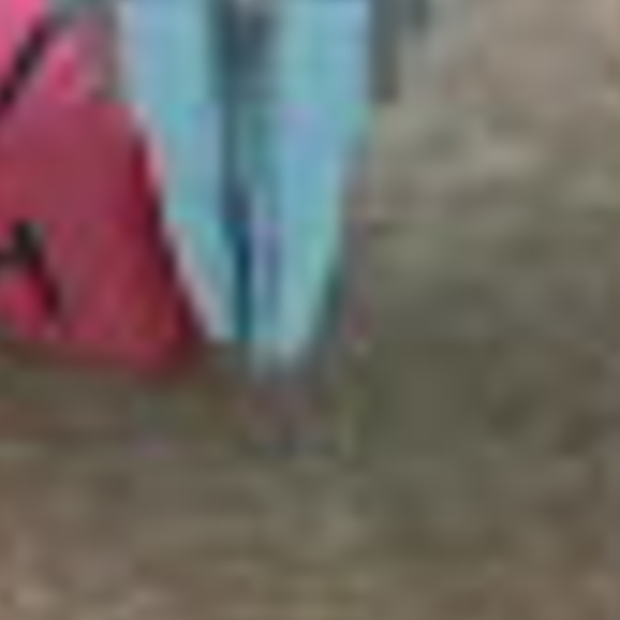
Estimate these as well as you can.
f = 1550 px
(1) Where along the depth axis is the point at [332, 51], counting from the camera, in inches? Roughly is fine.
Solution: 6 inches.
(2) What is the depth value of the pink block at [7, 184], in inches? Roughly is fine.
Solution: 7 inches.
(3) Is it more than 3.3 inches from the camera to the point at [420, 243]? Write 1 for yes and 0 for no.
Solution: 1
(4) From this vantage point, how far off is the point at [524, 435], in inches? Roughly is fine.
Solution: 7 inches.
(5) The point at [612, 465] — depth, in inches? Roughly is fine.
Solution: 7 inches.
